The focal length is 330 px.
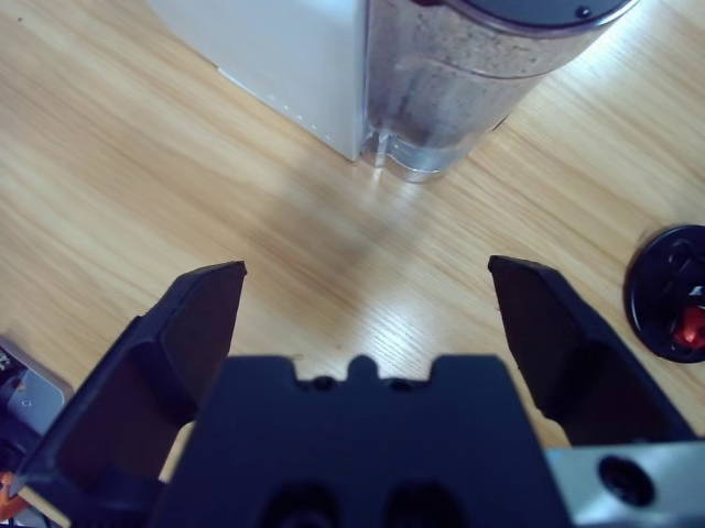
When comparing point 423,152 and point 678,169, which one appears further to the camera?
point 678,169

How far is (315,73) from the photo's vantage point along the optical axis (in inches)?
6.23

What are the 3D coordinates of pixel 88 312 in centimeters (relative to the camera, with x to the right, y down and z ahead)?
(-21.4, 2.6, 25.4)

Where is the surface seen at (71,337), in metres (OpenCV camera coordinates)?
(-0.230, 0.046, 0.254)

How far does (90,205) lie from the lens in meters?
0.252

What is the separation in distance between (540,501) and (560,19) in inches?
4.45

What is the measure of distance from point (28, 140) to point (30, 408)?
0.695 ft

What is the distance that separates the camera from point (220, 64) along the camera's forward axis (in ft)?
0.777

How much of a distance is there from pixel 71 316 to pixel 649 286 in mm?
455

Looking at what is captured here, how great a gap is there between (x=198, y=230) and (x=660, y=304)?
0.366 m

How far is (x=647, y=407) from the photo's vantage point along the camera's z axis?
61mm

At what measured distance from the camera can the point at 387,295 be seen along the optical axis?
0.259m

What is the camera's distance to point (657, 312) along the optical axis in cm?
25.3

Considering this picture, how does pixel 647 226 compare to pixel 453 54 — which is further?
pixel 647 226

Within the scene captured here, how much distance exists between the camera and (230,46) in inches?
7.61

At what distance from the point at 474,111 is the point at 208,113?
0.209 meters

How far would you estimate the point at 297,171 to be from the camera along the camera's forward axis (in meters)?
0.255

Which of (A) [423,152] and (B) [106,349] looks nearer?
(A) [423,152]

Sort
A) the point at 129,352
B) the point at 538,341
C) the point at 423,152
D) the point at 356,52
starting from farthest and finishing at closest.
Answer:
1. the point at 423,152
2. the point at 356,52
3. the point at 538,341
4. the point at 129,352

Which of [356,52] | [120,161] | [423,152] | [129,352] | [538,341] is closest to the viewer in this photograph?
[129,352]

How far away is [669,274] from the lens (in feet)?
0.828

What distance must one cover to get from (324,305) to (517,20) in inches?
8.13

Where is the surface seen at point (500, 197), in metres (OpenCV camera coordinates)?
(0.109, -0.065, 0.258)
